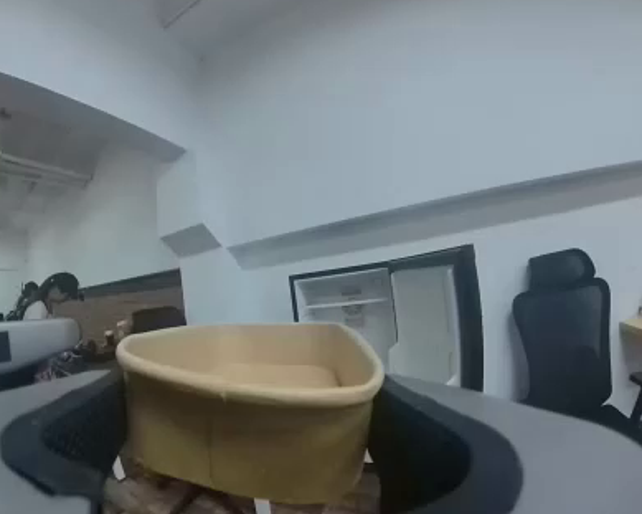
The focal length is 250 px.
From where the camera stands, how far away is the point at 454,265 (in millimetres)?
518

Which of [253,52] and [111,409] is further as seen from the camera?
[253,52]

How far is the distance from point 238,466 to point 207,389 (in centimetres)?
2.7

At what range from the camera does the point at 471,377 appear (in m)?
0.50

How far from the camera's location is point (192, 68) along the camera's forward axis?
147.0 centimetres

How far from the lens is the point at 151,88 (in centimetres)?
108.4

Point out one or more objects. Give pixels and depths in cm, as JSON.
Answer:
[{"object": "container", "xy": [250, 407], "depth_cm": 5.9}]

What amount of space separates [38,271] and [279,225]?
4914 mm

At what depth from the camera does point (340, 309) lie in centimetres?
113.8

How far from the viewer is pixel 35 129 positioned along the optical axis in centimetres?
138.5

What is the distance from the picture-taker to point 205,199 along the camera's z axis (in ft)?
4.32

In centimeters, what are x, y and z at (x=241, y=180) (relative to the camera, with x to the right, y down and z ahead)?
(-46.0, -46.4, 140.9)

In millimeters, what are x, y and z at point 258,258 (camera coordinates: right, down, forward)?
(-390, 10, 1534)

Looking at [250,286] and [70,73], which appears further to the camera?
[250,286]

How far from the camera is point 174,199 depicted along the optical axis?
1347 millimetres

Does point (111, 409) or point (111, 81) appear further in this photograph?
point (111, 81)

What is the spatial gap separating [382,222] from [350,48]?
1.02 m

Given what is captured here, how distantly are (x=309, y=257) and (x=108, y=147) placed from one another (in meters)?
2.66
